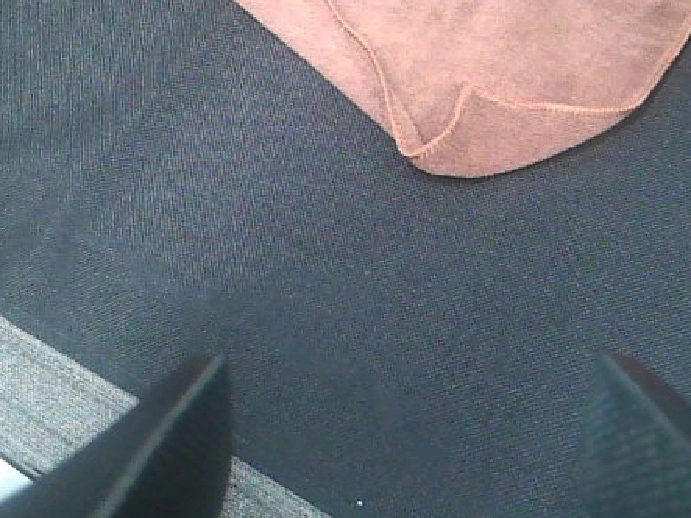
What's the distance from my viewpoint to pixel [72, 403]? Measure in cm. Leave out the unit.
36.0
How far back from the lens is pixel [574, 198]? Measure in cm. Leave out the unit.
36.9
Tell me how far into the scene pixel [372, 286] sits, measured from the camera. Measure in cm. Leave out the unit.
36.4
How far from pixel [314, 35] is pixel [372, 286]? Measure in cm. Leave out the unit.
15.1
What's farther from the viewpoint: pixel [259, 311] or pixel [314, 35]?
pixel [314, 35]
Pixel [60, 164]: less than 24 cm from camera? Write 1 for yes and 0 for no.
0
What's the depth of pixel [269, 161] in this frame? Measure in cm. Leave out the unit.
39.6
